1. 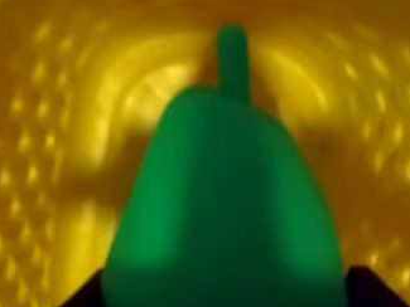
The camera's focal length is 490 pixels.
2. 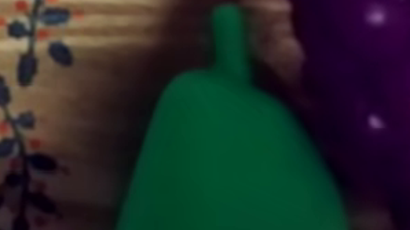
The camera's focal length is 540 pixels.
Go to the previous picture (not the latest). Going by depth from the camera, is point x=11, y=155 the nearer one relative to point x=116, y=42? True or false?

true

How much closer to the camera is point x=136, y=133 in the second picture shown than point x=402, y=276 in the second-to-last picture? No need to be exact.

2in

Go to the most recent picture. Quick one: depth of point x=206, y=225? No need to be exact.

approx. 4in

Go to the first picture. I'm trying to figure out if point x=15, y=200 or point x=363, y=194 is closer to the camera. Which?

point x=15, y=200

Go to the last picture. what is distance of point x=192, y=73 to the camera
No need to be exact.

approx. 5in

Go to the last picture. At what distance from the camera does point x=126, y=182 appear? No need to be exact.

approx. 6in

